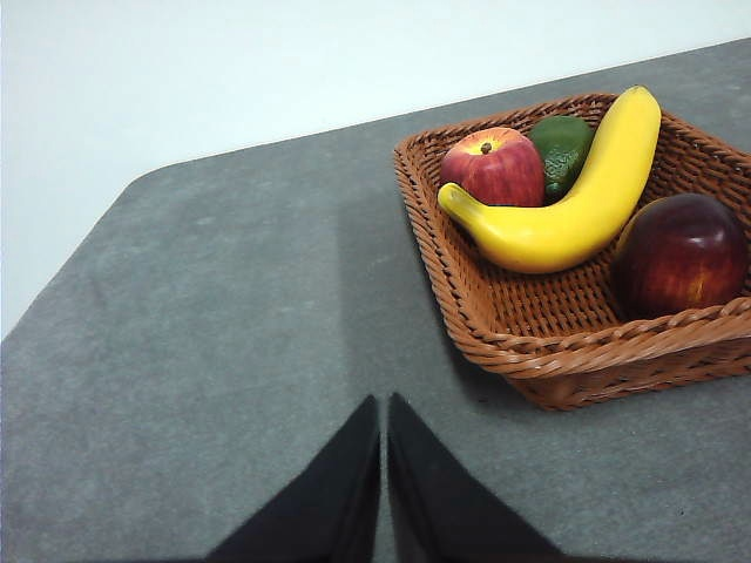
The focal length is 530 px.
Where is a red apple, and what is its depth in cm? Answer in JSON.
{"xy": [494, 163], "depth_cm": 33.5}
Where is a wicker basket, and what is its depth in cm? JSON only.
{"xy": [533, 339], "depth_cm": 21.2}
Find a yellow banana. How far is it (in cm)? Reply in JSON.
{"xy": [548, 239], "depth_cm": 30.6}
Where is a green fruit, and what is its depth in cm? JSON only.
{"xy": [561, 137], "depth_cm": 37.8}
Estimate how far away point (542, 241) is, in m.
0.305
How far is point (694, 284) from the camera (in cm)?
24.8
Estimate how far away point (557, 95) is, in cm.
65.1
